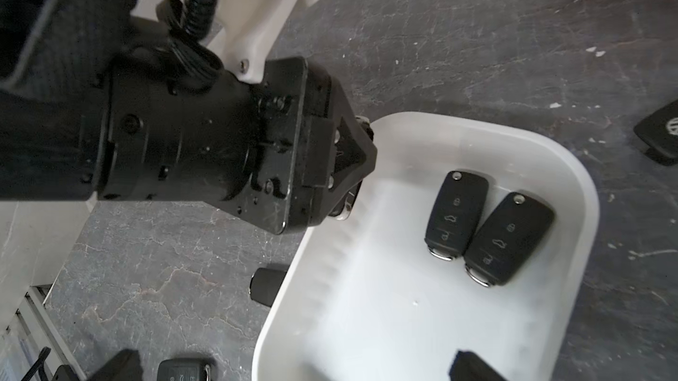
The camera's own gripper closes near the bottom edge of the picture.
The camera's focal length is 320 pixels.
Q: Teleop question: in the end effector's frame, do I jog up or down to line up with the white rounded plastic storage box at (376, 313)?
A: down
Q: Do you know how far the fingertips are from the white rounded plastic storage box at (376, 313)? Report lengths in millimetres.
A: approximately 194 millimeters
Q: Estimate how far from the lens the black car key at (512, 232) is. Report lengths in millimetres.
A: approximately 228 millimeters
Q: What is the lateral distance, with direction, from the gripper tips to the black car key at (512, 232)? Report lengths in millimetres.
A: right: 150 millimeters
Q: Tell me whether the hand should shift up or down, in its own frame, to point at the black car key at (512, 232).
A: down
